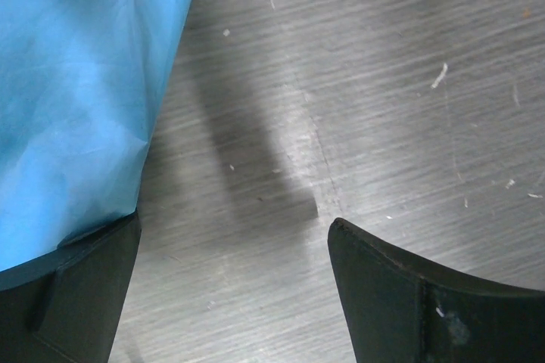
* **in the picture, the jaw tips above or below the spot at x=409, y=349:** Above.
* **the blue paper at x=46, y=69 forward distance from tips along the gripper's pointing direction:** 3.0 cm.
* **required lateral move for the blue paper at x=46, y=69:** Left.
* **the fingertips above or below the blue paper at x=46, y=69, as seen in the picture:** Below.
